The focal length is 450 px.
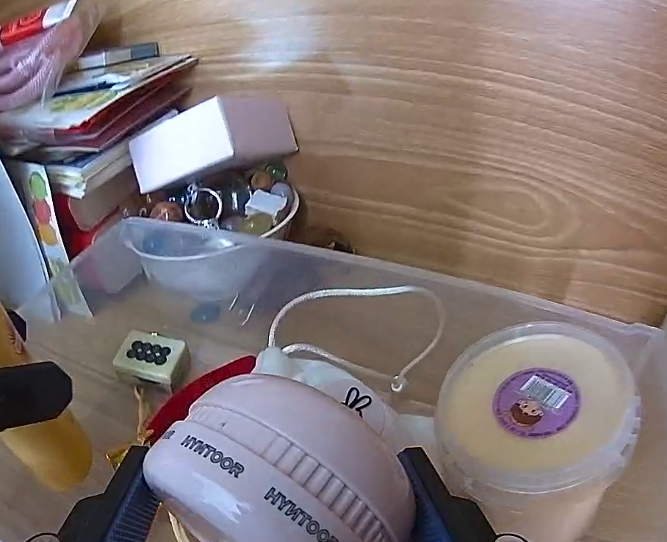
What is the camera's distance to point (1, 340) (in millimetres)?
110

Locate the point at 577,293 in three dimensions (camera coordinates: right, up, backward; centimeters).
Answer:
(16.0, -0.8, -26.7)

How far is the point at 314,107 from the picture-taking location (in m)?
0.269

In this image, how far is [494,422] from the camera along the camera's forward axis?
0.417 ft

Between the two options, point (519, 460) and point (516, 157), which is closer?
point (519, 460)

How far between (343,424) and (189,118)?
0.191 metres

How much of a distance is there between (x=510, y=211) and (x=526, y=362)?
0.470ft

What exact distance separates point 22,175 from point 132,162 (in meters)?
0.069

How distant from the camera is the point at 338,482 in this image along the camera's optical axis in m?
0.074

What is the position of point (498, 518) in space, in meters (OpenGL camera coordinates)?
(0.052, -0.071, -0.116)

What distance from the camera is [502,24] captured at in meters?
0.204

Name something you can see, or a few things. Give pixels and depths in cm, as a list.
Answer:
- wooden desk (537, 149): 23.4 cm
- small green dice-like block (153, 360): 20.9 cm
- pink round case (280, 487): 7.0 cm
- lidded cream tub (537, 414): 12.3 cm

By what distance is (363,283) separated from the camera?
7.16 inches

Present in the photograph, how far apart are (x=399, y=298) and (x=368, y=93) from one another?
13.9cm

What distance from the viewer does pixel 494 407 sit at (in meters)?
0.132

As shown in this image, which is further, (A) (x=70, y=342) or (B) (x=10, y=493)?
(A) (x=70, y=342)

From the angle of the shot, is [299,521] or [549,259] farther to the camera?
[549,259]

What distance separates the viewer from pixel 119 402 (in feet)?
0.693
